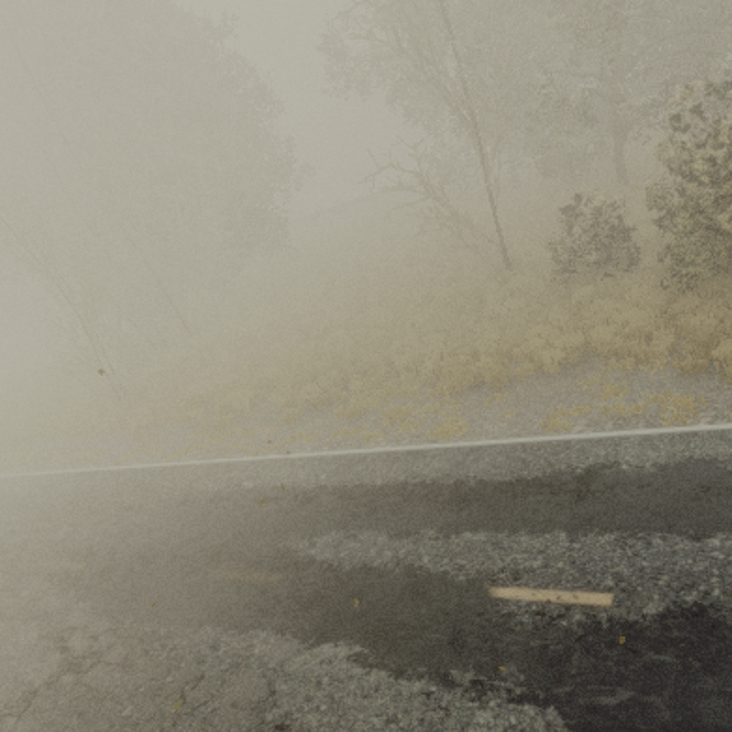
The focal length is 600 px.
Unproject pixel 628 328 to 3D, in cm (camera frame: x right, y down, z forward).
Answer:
(550, -74, 1235)

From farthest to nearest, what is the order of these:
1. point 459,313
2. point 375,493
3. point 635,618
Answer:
point 459,313
point 375,493
point 635,618

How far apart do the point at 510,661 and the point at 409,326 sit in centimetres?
1185

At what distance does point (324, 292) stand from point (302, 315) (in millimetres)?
1998

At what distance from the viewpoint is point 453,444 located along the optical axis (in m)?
10.9

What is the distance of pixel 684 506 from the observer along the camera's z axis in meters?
7.13

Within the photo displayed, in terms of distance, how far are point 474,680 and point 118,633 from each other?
240 inches

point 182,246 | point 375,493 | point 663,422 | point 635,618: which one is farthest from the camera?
point 182,246

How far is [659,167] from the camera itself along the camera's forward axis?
893 inches

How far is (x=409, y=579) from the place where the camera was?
308 inches

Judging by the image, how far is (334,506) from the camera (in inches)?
406

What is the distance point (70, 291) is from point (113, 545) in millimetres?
12921

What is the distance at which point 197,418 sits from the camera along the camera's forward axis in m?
17.3

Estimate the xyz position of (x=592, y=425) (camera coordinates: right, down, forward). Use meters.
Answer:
(3.91, 1.05, 9.98)

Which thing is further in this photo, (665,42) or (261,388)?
(665,42)

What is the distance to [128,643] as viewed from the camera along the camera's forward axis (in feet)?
29.4

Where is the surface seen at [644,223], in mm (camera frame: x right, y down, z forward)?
(8788, -4349, 18979)

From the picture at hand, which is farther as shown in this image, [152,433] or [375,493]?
[152,433]

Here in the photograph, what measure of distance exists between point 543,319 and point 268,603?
31.7 feet

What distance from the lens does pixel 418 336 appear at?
1703 centimetres

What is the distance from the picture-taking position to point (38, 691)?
28.8ft

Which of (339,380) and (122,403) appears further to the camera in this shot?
(122,403)

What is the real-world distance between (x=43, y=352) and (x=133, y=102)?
704 inches
